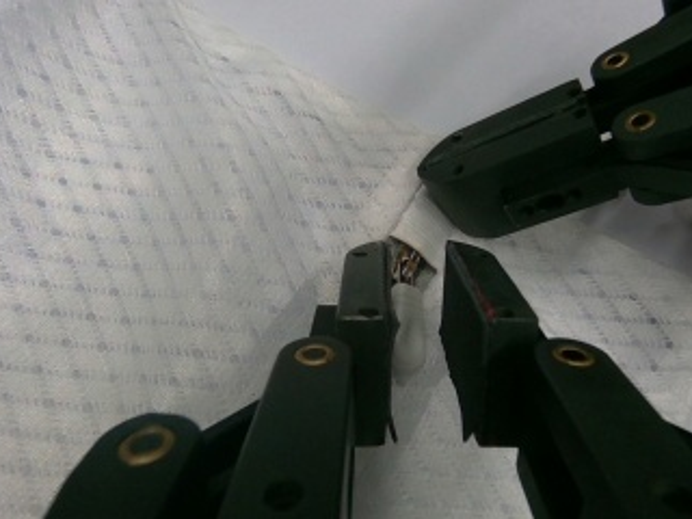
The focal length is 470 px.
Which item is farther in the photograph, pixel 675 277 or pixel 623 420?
pixel 675 277

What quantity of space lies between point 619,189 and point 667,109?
17 mm

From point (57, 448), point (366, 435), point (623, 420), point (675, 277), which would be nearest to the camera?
point (623, 420)

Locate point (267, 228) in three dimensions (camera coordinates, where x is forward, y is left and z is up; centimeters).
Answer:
(11.5, 1.9, 0.8)

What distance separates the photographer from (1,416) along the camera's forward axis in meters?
0.096

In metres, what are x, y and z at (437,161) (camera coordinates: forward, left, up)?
(0.111, -0.022, 0.023)

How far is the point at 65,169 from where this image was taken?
11.6cm

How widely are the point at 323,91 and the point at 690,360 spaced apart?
0.403ft

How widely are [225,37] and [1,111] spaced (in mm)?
61

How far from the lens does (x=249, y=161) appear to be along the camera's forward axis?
0.121 metres

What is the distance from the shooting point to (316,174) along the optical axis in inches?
4.86

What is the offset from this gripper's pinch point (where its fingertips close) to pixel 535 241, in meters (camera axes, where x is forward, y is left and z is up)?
(0.015, -0.037, 0.013)

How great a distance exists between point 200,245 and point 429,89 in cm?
8.7

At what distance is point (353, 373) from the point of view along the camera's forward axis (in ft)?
0.228

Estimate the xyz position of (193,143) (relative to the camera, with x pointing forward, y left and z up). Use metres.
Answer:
(0.121, 0.038, 0.029)

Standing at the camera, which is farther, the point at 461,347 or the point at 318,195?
the point at 318,195

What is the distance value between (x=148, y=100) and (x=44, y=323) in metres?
0.060

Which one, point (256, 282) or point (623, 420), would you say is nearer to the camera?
point (623, 420)

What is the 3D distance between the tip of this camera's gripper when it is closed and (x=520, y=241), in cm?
3.8

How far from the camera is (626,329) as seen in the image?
11.9cm

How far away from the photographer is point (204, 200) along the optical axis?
11.5 centimetres

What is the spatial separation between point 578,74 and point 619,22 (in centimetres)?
3.0

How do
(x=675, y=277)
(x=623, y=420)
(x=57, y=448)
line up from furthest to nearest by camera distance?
(x=675, y=277) → (x=57, y=448) → (x=623, y=420)

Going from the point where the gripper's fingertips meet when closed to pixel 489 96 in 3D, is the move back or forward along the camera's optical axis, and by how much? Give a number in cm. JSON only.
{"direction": "forward", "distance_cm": 3.8}

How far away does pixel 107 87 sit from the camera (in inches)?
4.89

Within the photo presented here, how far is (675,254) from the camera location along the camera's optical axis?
0.135 meters

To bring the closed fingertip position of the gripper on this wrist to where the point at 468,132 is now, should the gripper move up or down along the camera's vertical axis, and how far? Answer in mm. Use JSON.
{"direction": "up", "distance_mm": 38}
